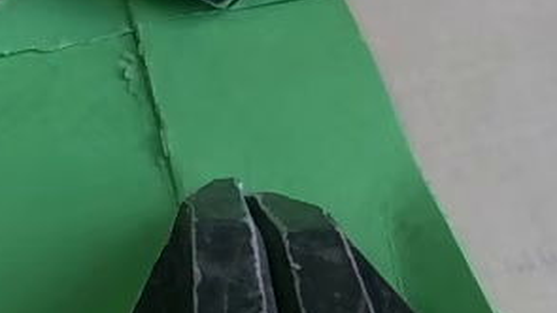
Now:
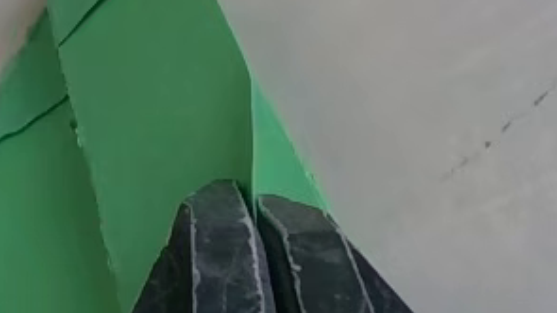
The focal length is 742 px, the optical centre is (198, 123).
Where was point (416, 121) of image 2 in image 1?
out of view
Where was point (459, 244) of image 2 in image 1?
out of view
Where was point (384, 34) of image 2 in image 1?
[538, 63]
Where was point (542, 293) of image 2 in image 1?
out of view
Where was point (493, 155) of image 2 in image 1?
out of view
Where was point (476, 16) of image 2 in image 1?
out of view
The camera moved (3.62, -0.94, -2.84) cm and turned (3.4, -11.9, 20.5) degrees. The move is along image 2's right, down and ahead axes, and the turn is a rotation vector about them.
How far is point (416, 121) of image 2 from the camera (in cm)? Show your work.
Same point in image 1: out of view, so can't triangulate
Depth ≈ 11.9 cm
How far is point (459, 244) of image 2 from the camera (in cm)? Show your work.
Same point in image 1: out of view, so can't triangulate
Depth ≈ 10.3 cm
